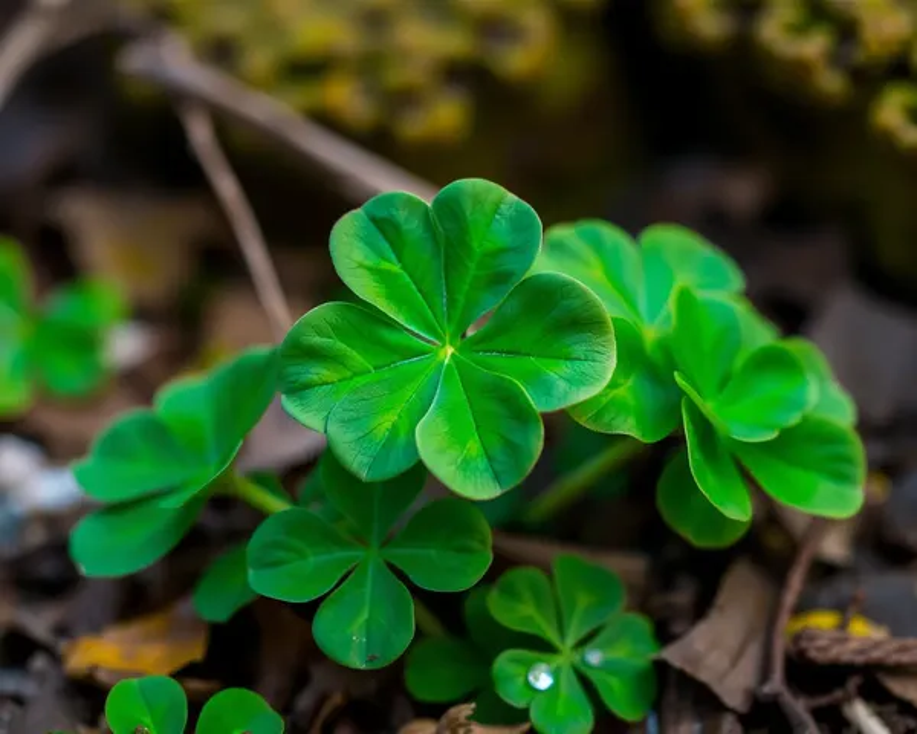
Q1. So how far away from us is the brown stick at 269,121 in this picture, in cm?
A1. 20.9 cm

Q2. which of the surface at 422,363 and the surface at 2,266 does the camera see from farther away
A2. the surface at 2,266

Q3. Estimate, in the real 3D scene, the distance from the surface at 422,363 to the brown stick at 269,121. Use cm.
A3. 7.7 cm

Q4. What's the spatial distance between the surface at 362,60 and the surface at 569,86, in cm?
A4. 3.0 cm

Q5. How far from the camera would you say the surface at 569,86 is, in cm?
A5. 22.4 cm

